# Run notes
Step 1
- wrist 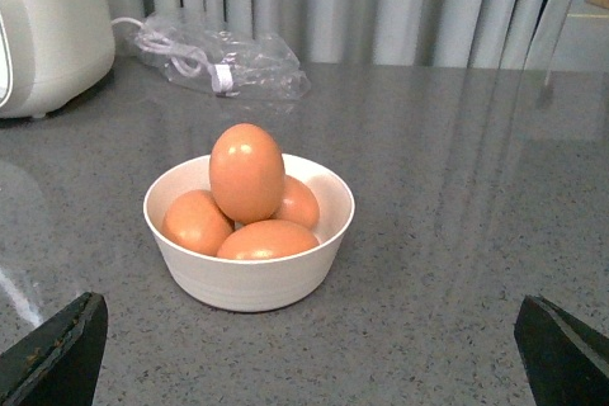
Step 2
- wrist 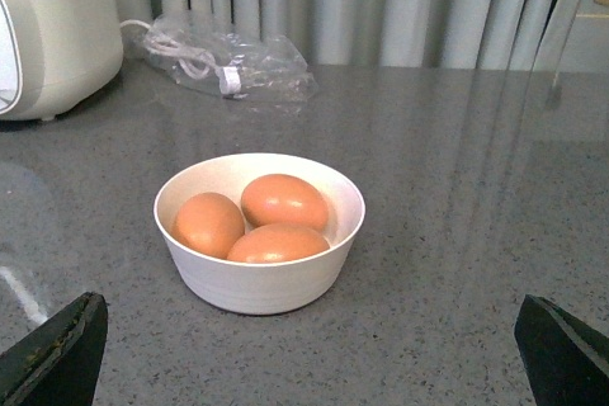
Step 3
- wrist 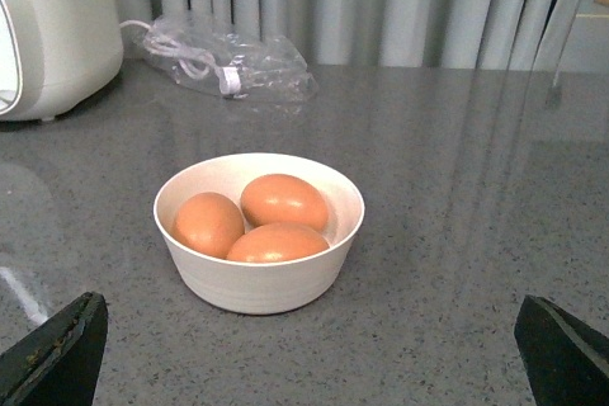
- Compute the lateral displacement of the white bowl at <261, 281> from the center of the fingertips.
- 0.9 centimetres left
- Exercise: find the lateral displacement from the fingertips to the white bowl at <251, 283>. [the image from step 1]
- 1.4 centimetres left
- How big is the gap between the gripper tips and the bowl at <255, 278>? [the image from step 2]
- About 14.5 centimetres
